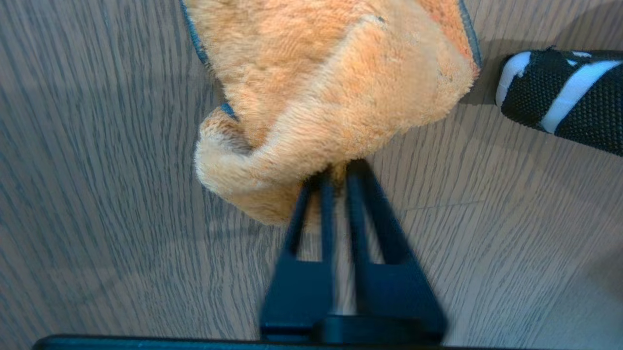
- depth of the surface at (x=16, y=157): 16 centimetres
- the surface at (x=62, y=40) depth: 14 centimetres
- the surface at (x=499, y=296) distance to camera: 29 centimetres
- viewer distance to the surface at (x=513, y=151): 22 centimetres
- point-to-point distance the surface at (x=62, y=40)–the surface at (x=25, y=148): 6 centimetres
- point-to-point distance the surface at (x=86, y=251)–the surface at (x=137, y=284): 4 centimetres
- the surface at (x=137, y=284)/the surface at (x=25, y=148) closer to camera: the surface at (x=25, y=148)
